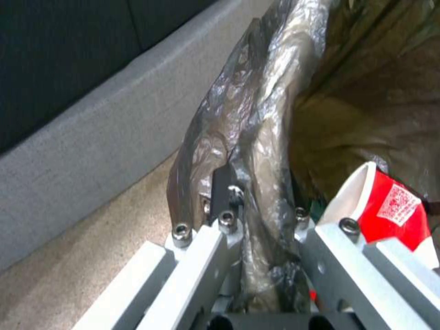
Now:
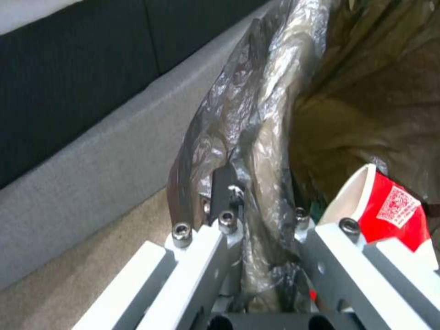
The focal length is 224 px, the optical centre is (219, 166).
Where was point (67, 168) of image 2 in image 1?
[44, 151]
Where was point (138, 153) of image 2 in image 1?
[122, 135]
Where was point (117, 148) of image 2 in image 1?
[98, 129]
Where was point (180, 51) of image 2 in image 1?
[162, 25]
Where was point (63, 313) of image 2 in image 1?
[49, 302]
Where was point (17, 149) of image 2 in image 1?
out of view
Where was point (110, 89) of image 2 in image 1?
[87, 65]
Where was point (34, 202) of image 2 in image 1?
[10, 187]
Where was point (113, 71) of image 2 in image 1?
[89, 46]
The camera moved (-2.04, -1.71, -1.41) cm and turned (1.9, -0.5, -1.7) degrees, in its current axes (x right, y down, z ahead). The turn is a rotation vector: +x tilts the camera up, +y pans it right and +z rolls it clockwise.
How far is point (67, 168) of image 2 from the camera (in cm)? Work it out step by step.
Match in image 1: (44, 151)
Lens distortion: small
Corrected for the turn = (44, 151) rotated by (-1.9, 0.5, 1.7) degrees = (48, 153)
Parallax in x = 48 - 67 = -19 px
Pixels from centre = 48 - 219 = -171 px
Depth = (focal length · move right - pixels from centre · move ahead) / parallax = (224 · (-2.04) - (-171) · (-1.41)) / (-19) = (-456.96 - 241.11) / (-19) = -698.07 / (-19) = 36.7 cm
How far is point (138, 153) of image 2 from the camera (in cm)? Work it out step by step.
Match in image 1: (122, 135)
Lens distortion: small, but non-square pixels can throw off triangulation
Estimated depth ≈ 43.8 cm
